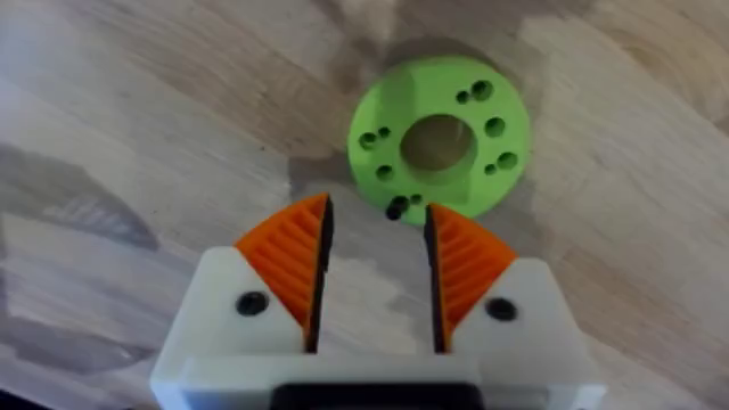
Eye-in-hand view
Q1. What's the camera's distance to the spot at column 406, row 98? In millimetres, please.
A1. 195 millimetres

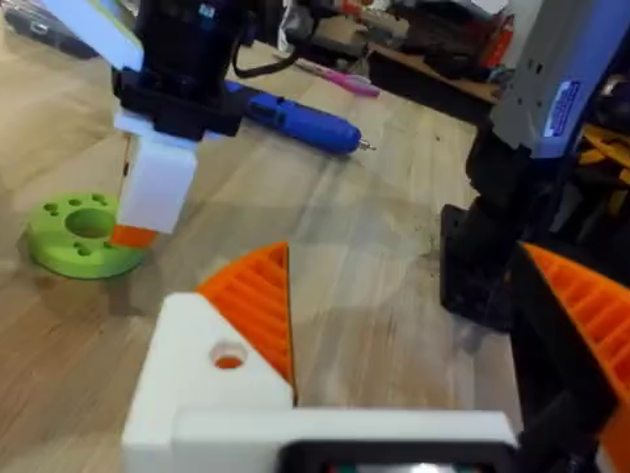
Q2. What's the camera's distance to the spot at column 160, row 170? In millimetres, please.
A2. 269 millimetres

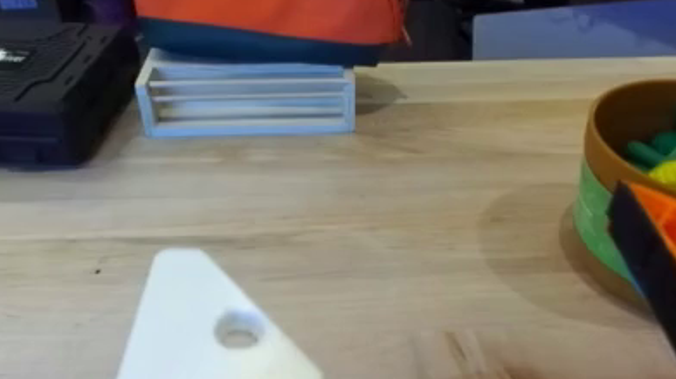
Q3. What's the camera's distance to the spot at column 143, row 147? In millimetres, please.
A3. 529 millimetres

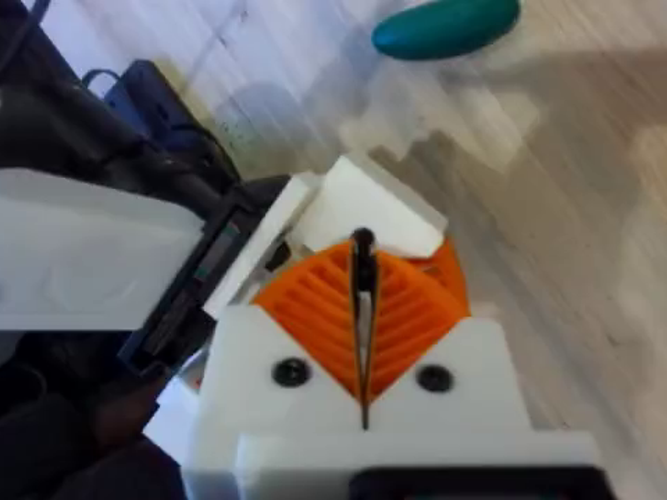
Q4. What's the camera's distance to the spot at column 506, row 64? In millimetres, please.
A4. 322 millimetres

